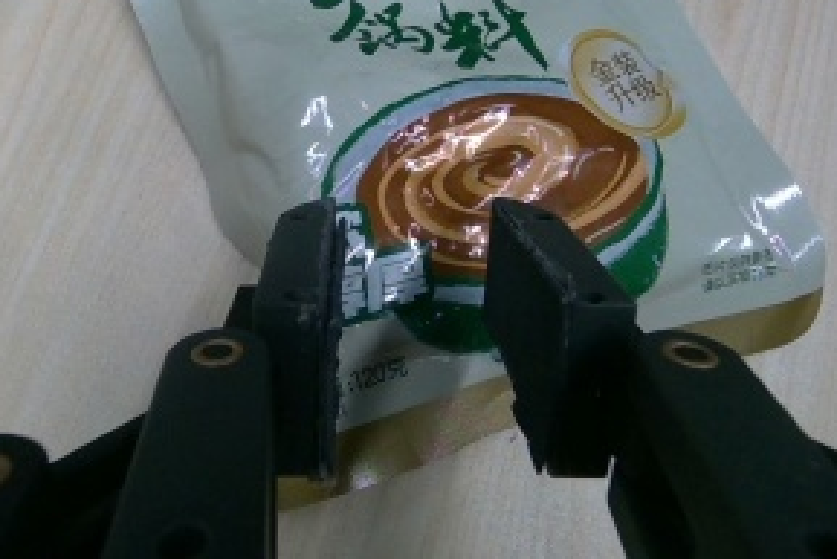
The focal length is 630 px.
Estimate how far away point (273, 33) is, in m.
0.133
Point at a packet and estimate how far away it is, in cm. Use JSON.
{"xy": [424, 44], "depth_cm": 13.3}
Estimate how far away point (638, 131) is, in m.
0.126
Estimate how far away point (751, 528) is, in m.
0.045
